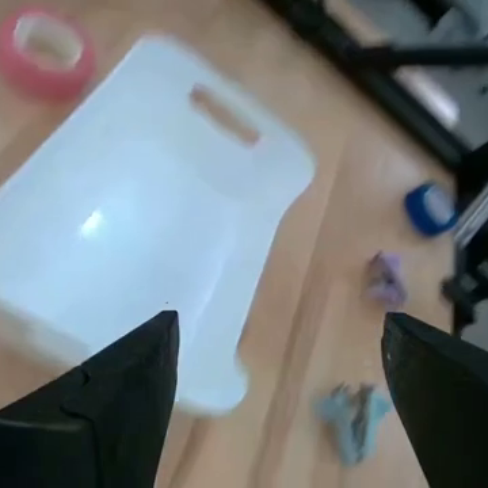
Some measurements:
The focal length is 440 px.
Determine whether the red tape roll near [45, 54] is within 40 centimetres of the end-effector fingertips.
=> Yep
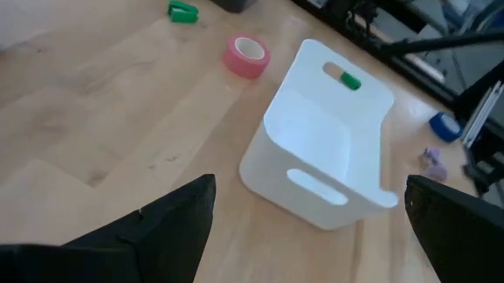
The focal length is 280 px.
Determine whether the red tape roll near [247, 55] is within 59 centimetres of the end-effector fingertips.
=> Yep
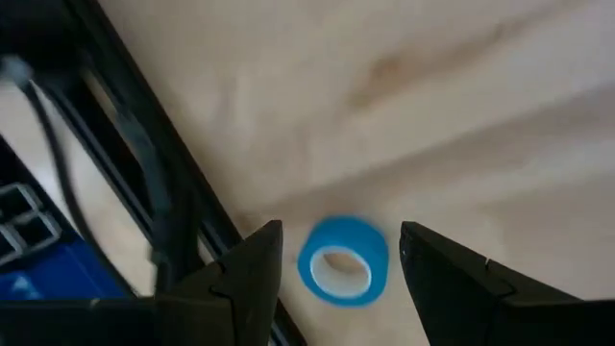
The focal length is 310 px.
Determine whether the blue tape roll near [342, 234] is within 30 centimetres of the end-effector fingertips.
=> Yep
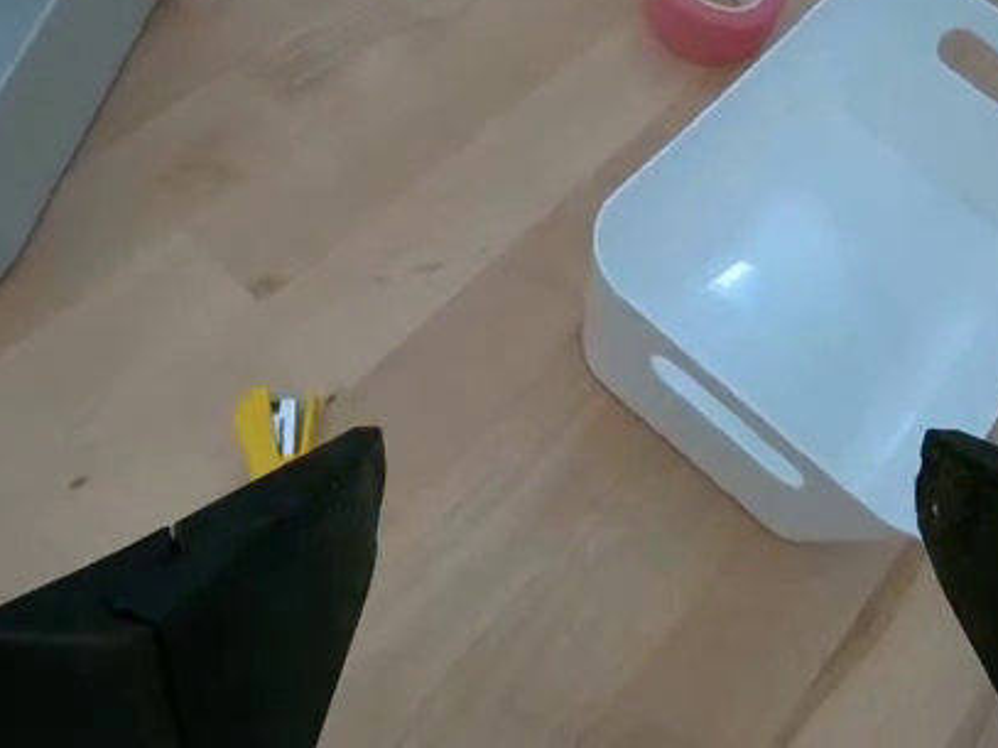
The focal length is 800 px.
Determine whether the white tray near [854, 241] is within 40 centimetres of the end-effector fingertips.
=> Yep
